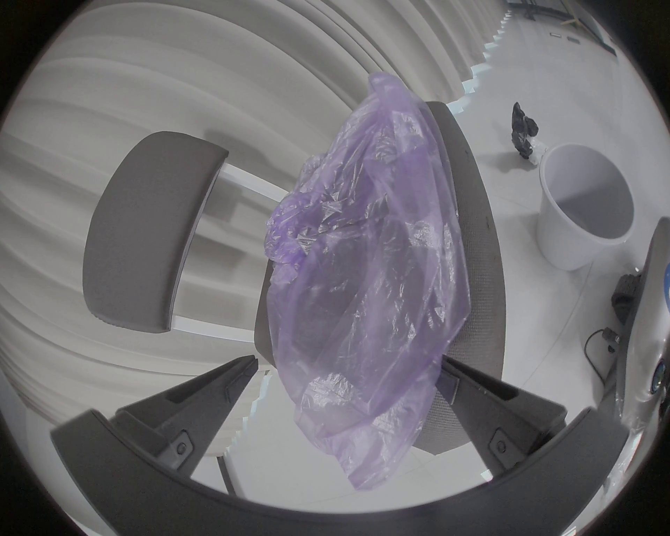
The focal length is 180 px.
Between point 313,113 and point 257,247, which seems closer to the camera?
point 313,113

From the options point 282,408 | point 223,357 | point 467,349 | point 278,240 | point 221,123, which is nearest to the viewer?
point 467,349

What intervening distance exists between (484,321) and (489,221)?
7.4 centimetres

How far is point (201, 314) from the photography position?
53.0 centimetres

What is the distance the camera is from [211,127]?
0.331m

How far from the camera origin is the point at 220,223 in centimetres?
43.0

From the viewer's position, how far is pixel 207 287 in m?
0.505

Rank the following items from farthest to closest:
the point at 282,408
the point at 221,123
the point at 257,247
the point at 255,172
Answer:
the point at 282,408
the point at 257,247
the point at 255,172
the point at 221,123

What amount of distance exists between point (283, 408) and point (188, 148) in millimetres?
1163

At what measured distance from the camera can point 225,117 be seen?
0.312 meters

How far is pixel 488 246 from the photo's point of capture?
0.335ft

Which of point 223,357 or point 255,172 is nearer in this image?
point 255,172

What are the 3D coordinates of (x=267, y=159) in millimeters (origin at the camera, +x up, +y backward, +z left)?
(309, -445, 188)

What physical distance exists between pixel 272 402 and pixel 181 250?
42.31 inches

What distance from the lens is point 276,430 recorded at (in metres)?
0.814

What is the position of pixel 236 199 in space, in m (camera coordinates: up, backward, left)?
(0.188, -0.436, 0.264)

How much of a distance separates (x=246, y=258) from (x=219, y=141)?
14.37 inches

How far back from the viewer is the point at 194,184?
275 mm

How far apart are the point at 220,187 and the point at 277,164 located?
0.566 feet

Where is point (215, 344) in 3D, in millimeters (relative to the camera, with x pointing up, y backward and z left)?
(-310, -624, 483)

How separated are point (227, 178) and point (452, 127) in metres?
0.438

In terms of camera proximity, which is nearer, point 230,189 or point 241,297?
point 230,189

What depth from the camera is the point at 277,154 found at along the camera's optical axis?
0.431 metres
